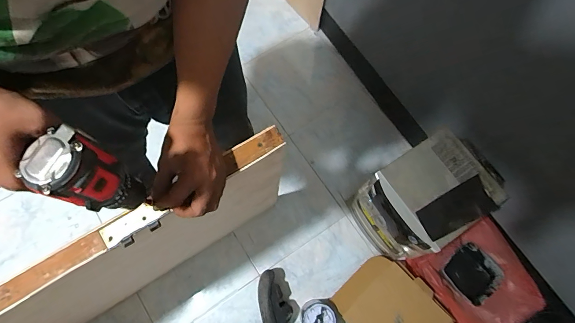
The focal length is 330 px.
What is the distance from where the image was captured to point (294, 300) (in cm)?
120.6

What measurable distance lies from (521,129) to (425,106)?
315 mm

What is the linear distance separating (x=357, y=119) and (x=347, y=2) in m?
0.466

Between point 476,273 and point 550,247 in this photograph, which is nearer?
point 550,247

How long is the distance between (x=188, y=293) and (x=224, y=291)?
13.2 centimetres

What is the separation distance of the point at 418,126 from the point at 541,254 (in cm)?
58.5

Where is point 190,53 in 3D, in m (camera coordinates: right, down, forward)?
(-0.119, -0.133, 0.408)

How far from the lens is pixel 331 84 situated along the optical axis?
1.498 m

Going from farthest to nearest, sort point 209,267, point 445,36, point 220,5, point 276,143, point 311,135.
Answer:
point 311,135 > point 209,267 > point 445,36 > point 276,143 > point 220,5

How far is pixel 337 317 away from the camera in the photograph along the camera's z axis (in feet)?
3.579

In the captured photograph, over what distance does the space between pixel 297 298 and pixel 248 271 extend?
0.205 meters

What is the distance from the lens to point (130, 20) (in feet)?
1.078

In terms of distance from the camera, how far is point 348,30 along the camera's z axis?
1.382m

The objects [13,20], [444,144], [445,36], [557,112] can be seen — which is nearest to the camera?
[13,20]

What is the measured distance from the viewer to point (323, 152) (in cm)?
138.6

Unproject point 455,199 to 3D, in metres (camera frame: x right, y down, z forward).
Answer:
(0.505, 0.113, 1.002)

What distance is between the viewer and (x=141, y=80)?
1.491ft

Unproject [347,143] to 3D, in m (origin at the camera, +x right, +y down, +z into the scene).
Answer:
(0.252, -0.076, 1.394)

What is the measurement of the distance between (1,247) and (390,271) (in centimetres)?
144.9

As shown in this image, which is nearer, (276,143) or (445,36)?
(276,143)

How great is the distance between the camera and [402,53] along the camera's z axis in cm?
118.9

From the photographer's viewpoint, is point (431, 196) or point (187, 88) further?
point (431, 196)

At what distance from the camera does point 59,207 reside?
1.332 metres
